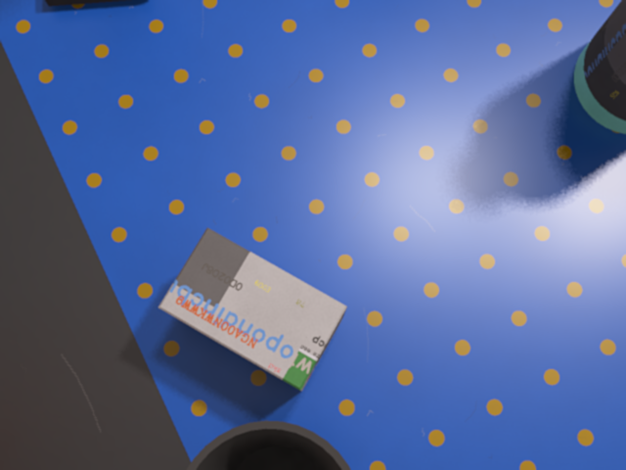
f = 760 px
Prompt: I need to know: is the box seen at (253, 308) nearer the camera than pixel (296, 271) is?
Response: yes

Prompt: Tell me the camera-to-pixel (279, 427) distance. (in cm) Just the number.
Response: 29.7

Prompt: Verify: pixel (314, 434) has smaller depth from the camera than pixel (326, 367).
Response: yes

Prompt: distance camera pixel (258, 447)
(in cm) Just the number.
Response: 35.7

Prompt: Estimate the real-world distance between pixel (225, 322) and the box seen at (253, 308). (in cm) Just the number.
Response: 1.3

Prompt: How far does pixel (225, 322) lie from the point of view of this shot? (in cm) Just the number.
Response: 32.7

